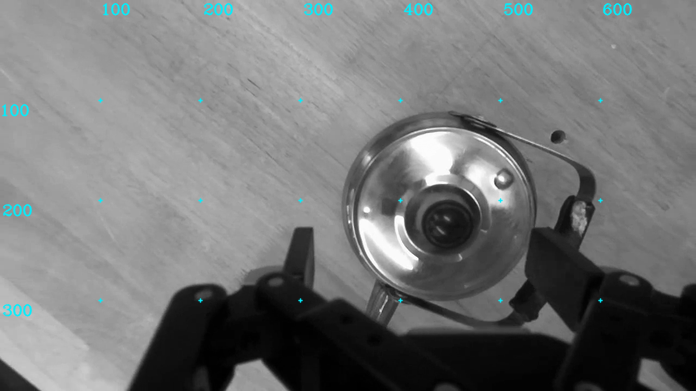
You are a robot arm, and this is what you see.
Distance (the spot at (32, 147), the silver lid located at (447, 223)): 12.7 in
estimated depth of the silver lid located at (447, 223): 8.5 in
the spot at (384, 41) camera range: 10.7 in
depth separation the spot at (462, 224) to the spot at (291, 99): 2.7 in
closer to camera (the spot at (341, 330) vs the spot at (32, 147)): the spot at (341, 330)
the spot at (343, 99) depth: 11.1 in
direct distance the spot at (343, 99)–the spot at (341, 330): 8.6 in
